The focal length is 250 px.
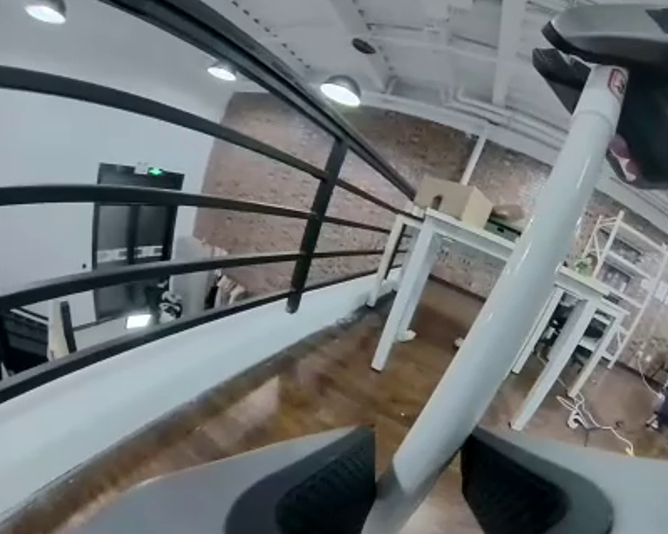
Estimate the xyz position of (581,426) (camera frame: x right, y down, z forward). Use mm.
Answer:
(1402, 925, 819)

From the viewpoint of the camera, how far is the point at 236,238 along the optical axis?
18.339 feet

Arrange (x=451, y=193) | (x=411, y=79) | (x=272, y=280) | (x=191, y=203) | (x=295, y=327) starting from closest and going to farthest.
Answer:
(x=191, y=203), (x=451, y=193), (x=295, y=327), (x=411, y=79), (x=272, y=280)

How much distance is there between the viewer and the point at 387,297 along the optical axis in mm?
2258

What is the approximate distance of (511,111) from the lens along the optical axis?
2.848m

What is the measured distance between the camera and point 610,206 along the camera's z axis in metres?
2.396

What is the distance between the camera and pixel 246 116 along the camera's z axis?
542.8 centimetres

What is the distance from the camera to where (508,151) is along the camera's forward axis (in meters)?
3.181

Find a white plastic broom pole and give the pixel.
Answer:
[521,287]

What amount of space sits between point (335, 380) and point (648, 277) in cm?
454.7

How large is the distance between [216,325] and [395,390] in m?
0.763

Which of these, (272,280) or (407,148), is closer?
(407,148)

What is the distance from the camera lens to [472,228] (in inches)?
33.64

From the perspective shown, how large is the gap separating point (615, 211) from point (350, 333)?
4416 millimetres

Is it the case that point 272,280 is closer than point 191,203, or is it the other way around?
point 191,203

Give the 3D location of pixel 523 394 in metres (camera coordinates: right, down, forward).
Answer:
(1.105, 0.762, 1.101)

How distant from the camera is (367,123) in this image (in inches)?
167.39

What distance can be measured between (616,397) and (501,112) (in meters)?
3.951
